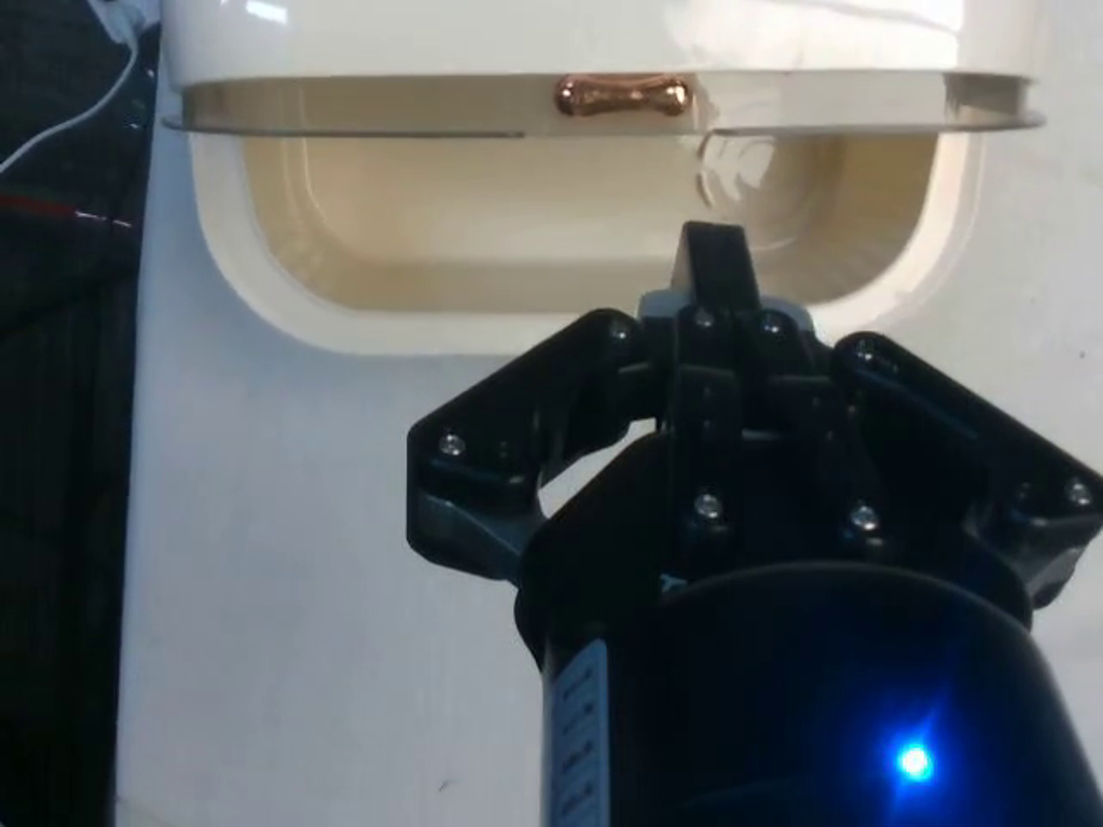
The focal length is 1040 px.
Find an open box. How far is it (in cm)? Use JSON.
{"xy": [224, 261], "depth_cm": 46.3}
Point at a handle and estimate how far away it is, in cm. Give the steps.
Location: (623, 93)
Endpoints: (555, 95), (691, 95)
Apparent span = 691 - 555 = 136 px
Real span: about 4.4 cm
Depth = focal length * real span / apparent span = 1040 * 4.4 / 136 = 33.6 cm
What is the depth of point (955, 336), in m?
0.634
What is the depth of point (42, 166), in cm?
132.7
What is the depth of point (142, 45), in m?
1.289
